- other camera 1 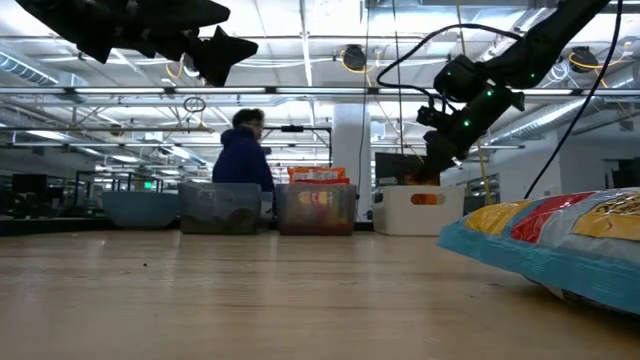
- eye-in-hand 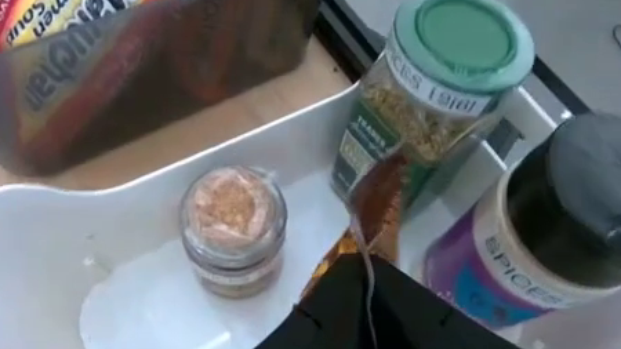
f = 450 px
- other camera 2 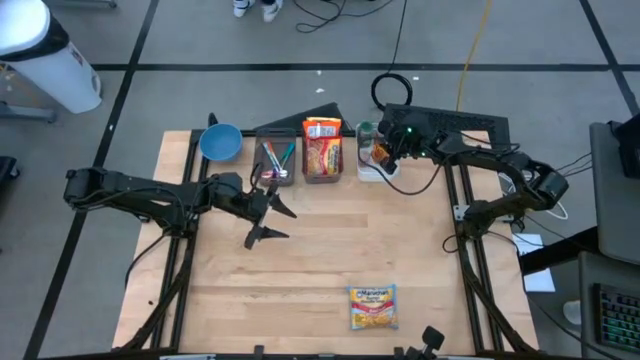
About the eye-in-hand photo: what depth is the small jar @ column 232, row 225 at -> Close to 153mm.
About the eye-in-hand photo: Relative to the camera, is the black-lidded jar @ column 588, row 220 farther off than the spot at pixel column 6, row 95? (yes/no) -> no
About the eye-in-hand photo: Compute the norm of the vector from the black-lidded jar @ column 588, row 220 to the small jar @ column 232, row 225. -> 105mm
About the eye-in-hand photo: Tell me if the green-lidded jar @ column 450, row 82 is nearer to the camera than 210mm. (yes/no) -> yes
